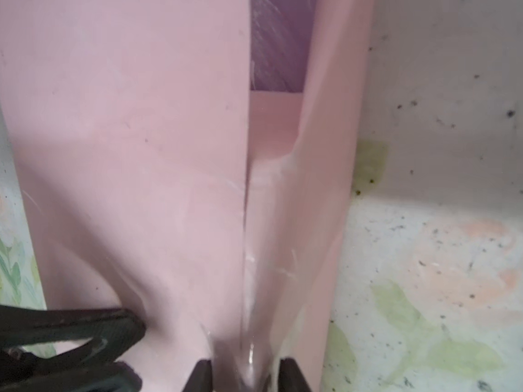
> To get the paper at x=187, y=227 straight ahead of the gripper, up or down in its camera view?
up
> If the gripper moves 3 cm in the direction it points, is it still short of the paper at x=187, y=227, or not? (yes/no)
No.
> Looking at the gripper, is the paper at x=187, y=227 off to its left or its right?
left
